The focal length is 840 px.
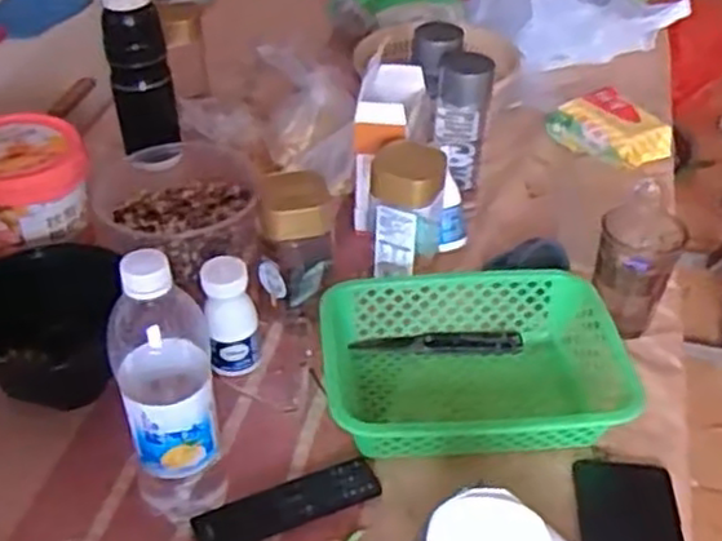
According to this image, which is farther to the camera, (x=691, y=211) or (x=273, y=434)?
(x=691, y=211)

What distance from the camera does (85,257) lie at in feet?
2.581

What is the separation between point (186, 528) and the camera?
0.636 metres

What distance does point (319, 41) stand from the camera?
4.293 ft

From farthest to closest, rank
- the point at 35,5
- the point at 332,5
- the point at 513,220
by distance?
the point at 332,5 → the point at 35,5 → the point at 513,220

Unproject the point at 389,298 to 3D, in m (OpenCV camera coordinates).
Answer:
(0.026, 0.026, 0.777)

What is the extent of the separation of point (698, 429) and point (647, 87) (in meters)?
0.507

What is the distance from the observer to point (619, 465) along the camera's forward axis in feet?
2.251

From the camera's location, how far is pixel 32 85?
1052 millimetres

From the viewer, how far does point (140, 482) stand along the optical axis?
66.0 centimetres

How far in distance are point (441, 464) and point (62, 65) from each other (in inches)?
29.65

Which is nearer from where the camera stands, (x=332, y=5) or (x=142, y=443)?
(x=142, y=443)

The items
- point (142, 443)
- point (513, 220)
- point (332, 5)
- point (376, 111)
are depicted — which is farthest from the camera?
point (332, 5)

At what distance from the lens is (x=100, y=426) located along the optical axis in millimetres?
709

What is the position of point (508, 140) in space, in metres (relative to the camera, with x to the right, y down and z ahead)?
(0.186, -0.165, 1.085)

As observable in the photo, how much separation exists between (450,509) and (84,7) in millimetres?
904

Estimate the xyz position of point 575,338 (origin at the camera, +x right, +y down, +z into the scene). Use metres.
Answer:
(0.196, 0.063, 0.785)

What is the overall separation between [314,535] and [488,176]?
0.525 meters

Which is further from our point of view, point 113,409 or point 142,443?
point 113,409

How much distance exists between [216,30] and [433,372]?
77.1cm

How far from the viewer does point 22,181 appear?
774 mm

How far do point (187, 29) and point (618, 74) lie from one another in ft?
1.992

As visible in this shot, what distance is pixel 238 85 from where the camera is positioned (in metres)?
1.178
